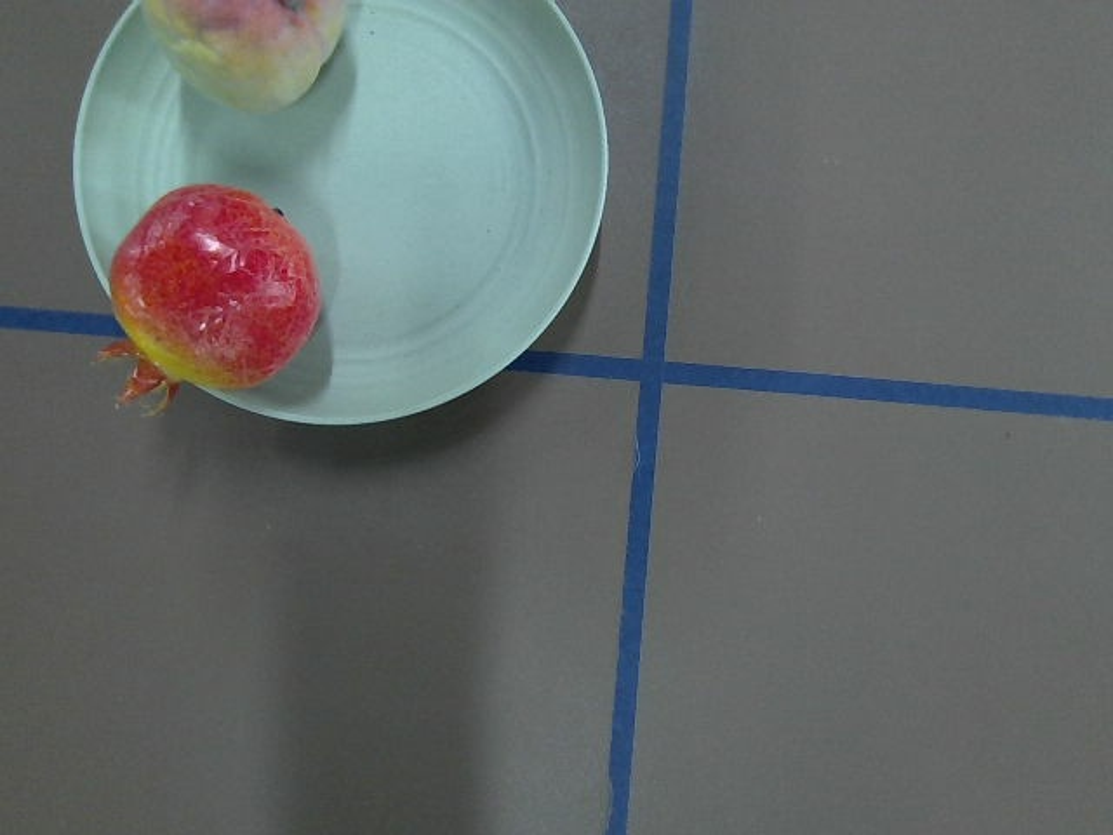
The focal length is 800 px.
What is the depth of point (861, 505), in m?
0.37
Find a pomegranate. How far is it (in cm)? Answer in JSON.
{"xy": [214, 286], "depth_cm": 29.6}
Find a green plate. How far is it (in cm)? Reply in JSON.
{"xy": [439, 164], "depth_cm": 37.3}
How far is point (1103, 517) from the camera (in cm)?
37.5
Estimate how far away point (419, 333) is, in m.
0.37
